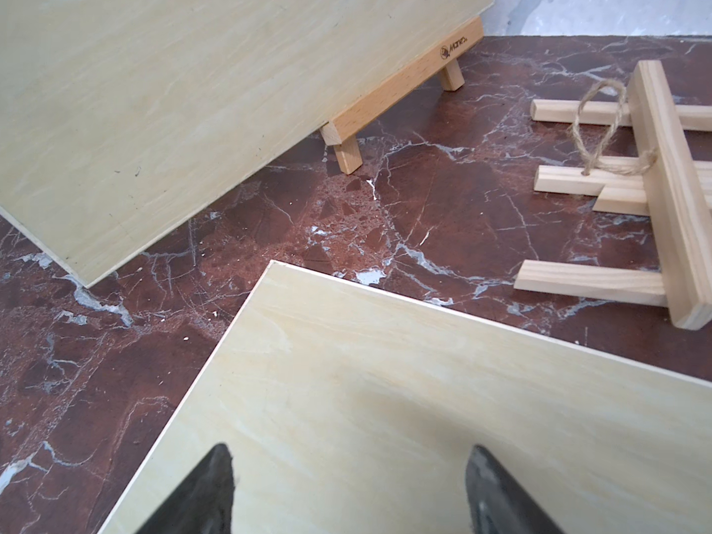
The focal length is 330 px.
Operator: Tell me how far into the scene the spot at pixel 190,481 sits, measured from the camera. Give it in cm.
Robot: 7.8 centimetres
Operator: Which is closer to the camera if you compare the spot at pixel 477,9 and the spot at pixel 148,497?
Robot: The spot at pixel 148,497
Operator: What's the z-distance of the spot at pixel 63,1 from the camera (cm)?
Robot: 16.0 centimetres
Operator: From this vantage point, how far off is the spot at pixel 644,447 (cm)?
Robot: 15.8 centimetres
